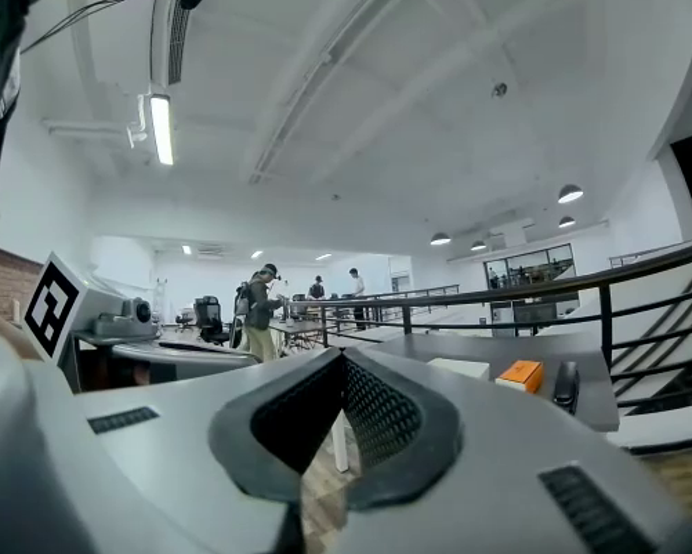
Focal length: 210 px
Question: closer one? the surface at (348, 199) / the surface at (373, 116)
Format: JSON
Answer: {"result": "surface at (373, 116)"}

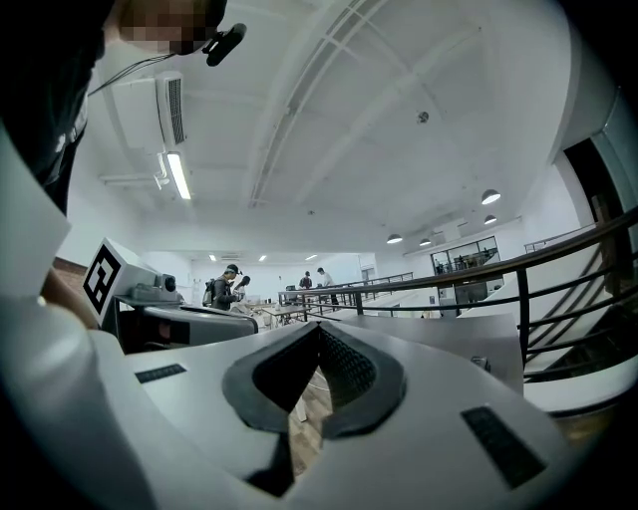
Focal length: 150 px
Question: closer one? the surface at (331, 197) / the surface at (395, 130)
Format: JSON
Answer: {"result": "surface at (395, 130)"}

